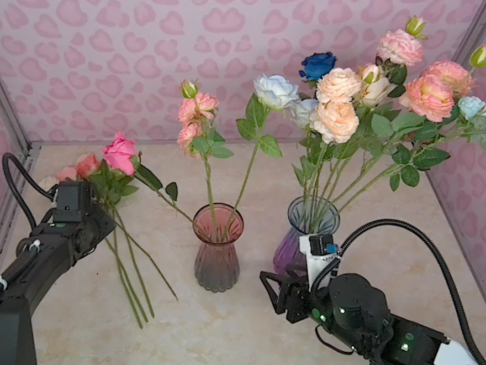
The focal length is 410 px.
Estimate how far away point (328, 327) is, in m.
0.648
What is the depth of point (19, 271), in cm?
53.6
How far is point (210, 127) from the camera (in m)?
0.755
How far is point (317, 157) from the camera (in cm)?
74.8
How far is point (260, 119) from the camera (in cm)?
73.1
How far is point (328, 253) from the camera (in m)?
0.655
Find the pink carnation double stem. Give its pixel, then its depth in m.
(396, 48), 0.676 m
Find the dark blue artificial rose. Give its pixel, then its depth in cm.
(314, 66), 76.1 cm
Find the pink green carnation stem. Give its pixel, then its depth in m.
(436, 95), 0.605 m
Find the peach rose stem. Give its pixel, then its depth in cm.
(335, 120), 66.6 cm
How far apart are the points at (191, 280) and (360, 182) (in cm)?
43.7
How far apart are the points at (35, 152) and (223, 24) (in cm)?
67.4
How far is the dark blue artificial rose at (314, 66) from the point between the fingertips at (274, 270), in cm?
38.3
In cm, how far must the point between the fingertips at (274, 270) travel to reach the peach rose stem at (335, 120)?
29.3
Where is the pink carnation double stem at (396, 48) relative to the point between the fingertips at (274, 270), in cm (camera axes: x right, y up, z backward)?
18.4, 38.2, 8.9
